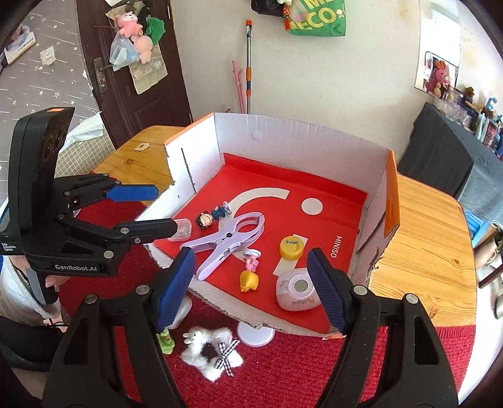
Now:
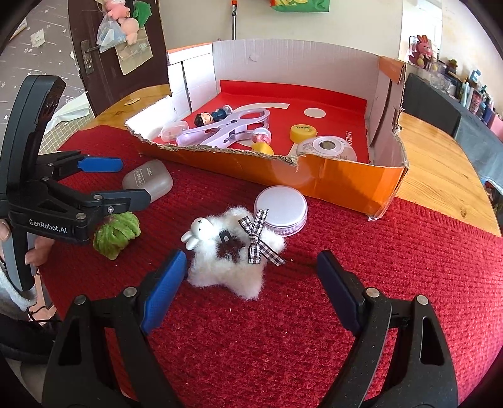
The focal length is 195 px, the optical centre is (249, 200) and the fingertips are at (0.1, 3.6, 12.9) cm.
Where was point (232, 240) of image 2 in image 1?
[211, 350]
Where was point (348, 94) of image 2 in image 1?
[350, 185]
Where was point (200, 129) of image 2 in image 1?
[198, 241]
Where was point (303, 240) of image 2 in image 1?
[267, 351]
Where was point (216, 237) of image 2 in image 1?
[203, 343]
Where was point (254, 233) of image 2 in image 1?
[224, 354]
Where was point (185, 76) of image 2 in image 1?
[186, 161]
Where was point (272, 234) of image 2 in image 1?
[235, 355]
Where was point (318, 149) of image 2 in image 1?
[291, 292]
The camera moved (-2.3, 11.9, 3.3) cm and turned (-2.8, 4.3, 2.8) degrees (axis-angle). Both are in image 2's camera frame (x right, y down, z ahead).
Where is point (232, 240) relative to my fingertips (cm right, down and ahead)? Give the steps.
Same point in image 1: (211, 350)
Lens distortion: too large to triangulate
Estimated depth ≈ 12.4 cm
Right of the camera = (x - centre x) * depth / focal length = (232 - 249) * 12.4 / 195 = -1.1 cm
Down from the camera = (y - centre y) * depth / focal length = (240 - 200) * 12.4 / 195 = 2.5 cm
From the fingertips = (right, down, depth) - fingertips = (-1.1, 2.5, 12.4) - (0.1, 3.6, 12.9) = (-1.2, -1.1, -0.5) cm
Is that point where the fingertips would close? maybe
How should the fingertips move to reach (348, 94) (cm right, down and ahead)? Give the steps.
Same point in image 1: (350, 185)
Lens distortion: too large to triangulate
Estimated depth ≈ 23.5 cm
Right of the camera ≈ 15.0 cm
Down from the camera ≈ -16.1 cm
From the fingertips = (right, down, depth) - fingertips = (15.0, -16.1, 23.5) - (0.1, 3.6, 12.9) = (14.9, -19.7, 10.6) cm
Is that point where the fingertips would close? no
